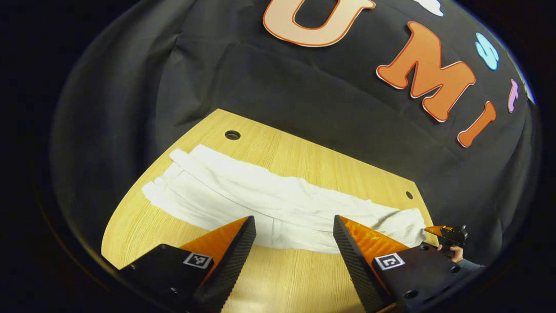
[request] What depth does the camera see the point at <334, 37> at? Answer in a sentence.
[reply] Relative to the camera, the point at <334, 37> sits at a depth of 31.9 cm.
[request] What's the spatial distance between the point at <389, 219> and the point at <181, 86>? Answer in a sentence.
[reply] distance from the point at <389, 219> to the point at <181, 86> is roughly 89.6 cm
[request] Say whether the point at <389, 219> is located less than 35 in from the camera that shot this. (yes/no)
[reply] Yes.
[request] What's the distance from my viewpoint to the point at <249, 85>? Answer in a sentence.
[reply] Along the camera's viewing axis, the point at <249, 85> is 55.4 cm out.
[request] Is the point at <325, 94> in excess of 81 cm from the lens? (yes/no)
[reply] No.
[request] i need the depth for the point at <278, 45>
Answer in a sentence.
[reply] The camera sees the point at <278, 45> at a depth of 40.9 cm.
